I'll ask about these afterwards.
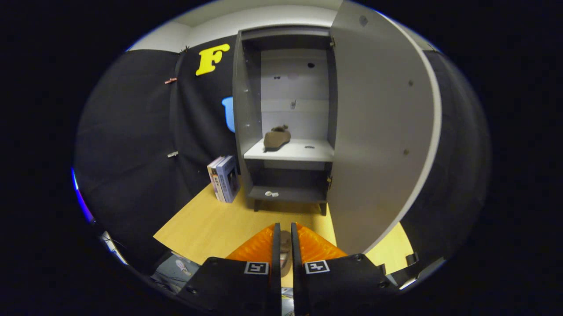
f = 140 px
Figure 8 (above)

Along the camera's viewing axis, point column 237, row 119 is 45.1 centimetres out.
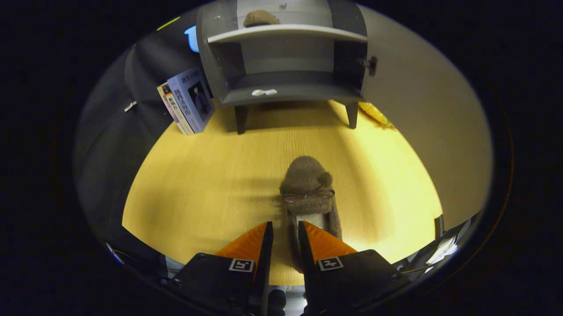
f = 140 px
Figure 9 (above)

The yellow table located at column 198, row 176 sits 30.3 centimetres from the camera.
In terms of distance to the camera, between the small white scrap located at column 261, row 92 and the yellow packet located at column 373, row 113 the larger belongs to the yellow packet.
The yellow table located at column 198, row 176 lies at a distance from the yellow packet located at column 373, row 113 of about 55.3 centimetres.
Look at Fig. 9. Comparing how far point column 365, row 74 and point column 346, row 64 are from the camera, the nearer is point column 365, row 74.
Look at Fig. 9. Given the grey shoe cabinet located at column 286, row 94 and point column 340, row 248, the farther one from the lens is the grey shoe cabinet located at column 286, row 94.
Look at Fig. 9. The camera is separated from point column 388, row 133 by 36.9 centimetres.
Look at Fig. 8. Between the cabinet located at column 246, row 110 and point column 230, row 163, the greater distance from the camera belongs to point column 230, row 163.
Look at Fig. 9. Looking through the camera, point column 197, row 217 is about 23.8 centimetres away.
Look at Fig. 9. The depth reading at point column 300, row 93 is 28.1 centimetres.
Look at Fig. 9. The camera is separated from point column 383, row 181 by 26.8 centimetres.
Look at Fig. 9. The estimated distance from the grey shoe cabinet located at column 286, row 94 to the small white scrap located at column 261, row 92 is 6.0 centimetres.
